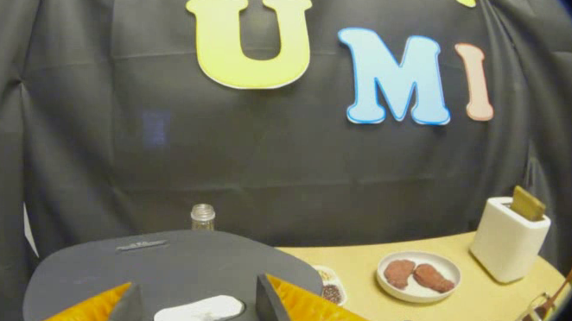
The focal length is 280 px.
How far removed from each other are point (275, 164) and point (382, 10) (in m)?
0.68

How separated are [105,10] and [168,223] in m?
0.77

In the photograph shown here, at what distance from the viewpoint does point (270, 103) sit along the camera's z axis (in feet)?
2.35

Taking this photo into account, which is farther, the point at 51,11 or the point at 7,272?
the point at 51,11

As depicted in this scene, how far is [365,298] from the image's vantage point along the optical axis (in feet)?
1.53

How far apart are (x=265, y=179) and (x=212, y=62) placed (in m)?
0.38

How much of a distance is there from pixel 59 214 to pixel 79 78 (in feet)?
1.62

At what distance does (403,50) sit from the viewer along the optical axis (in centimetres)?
78.1

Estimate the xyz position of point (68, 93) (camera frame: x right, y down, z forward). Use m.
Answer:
(-0.601, -0.226, 0.582)

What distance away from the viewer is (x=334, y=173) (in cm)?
77.8

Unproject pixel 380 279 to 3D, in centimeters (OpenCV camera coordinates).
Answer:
(21.7, 27.0, 50.6)

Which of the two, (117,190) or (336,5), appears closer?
(117,190)

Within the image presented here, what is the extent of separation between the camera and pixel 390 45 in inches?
30.34

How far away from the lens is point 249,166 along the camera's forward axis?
728 mm

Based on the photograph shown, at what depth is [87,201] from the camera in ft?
2.13

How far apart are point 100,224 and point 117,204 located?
0.365 ft

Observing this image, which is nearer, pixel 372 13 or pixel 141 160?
pixel 141 160

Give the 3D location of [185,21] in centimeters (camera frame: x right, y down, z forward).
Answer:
(-25.0, -44.5, 63.9)

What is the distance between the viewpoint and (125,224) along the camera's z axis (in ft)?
2.27

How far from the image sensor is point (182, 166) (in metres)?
0.69

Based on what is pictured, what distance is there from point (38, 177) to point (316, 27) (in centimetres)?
99.8
